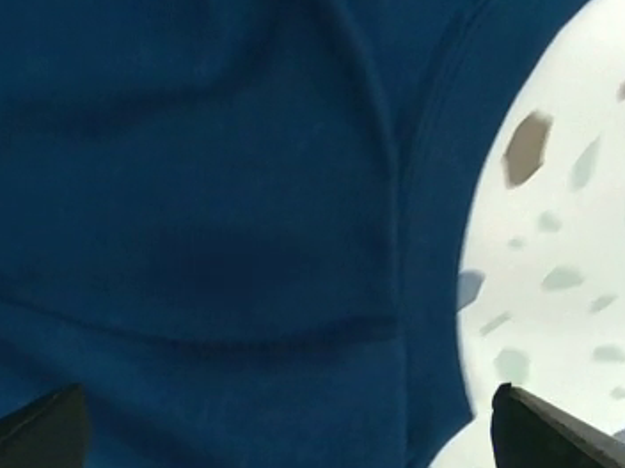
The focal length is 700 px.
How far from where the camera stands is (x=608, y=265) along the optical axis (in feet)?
0.736

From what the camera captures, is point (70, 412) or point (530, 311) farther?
point (530, 311)

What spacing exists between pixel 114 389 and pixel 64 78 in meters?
0.086

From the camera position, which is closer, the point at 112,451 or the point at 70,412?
the point at 70,412

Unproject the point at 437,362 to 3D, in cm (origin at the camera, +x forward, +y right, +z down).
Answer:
(21.9, 4.0, 4.1)

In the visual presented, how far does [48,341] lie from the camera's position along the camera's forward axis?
0.188 metres

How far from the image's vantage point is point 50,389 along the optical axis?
0.632 ft

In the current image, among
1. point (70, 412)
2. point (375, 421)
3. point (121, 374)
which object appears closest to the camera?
point (70, 412)

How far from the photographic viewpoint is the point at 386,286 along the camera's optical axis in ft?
0.675

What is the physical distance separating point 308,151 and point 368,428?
92mm

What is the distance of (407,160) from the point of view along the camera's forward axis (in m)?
0.194

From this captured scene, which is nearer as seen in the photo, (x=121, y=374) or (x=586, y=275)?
(x=121, y=374)

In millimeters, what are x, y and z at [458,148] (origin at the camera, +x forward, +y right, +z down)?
(197, 40, -23)

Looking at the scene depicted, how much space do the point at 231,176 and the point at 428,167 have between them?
0.054 m

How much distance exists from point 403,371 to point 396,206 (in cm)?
5.4

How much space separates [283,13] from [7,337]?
11.1 centimetres

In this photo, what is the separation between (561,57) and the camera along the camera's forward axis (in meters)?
0.197

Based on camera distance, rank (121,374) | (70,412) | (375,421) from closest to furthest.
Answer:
(70,412) → (121,374) → (375,421)

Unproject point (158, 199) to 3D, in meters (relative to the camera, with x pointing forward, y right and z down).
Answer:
(0.182, -0.040, -0.009)

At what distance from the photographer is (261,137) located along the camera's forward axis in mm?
183

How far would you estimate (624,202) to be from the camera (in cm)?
21.8

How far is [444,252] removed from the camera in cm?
20.7

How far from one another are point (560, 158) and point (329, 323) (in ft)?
0.269
